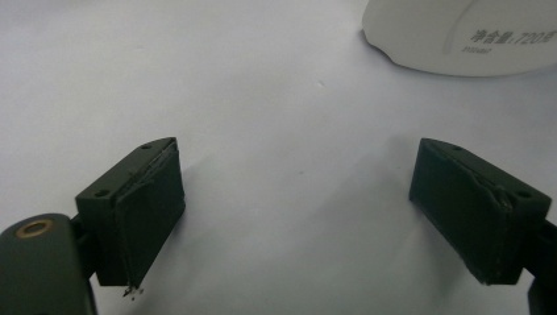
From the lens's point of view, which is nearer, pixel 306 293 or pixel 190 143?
pixel 306 293

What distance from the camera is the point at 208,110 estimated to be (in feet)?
0.383

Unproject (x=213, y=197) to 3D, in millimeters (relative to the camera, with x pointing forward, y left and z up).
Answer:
(102, 23, -14)

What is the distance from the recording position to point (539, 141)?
0.113 metres

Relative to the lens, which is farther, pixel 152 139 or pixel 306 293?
pixel 152 139

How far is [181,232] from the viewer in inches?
3.80

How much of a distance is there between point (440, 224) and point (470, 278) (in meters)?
0.030

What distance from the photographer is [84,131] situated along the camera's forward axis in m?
0.111

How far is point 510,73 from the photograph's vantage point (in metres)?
0.118

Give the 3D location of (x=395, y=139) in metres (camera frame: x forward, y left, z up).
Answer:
(0.113, -0.046, 0.007)

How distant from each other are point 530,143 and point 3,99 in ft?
0.701

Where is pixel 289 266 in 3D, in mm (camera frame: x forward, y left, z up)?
(93, -3, -36)

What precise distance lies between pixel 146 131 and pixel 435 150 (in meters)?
0.101

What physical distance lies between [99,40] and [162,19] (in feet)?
0.099

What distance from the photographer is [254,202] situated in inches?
3.99

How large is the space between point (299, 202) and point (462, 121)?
0.076 metres

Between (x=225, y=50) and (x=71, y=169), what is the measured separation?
0.078 meters

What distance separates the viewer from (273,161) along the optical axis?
0.108m

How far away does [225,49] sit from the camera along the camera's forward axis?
0.130m

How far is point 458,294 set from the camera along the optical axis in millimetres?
90
